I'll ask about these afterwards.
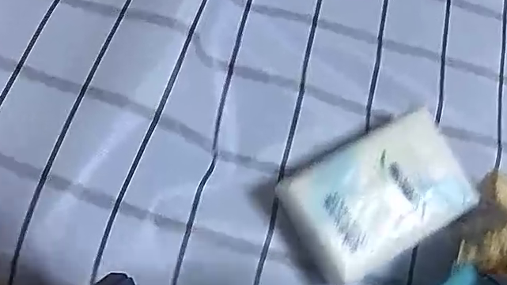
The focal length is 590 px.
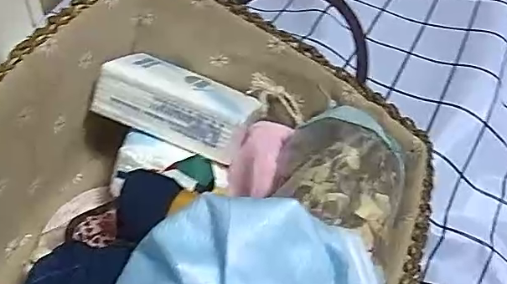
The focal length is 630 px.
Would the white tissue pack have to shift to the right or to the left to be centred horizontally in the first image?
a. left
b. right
a

